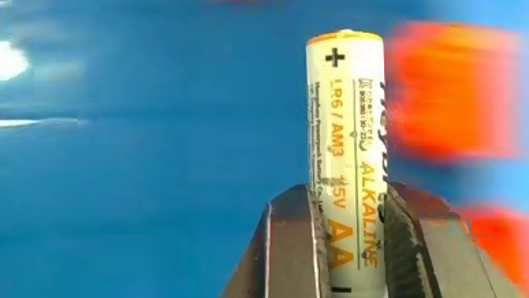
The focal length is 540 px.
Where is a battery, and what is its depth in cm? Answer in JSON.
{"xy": [345, 170], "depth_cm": 9.0}
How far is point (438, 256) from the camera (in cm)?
7.0
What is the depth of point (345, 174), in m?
0.090
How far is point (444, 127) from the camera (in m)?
0.133
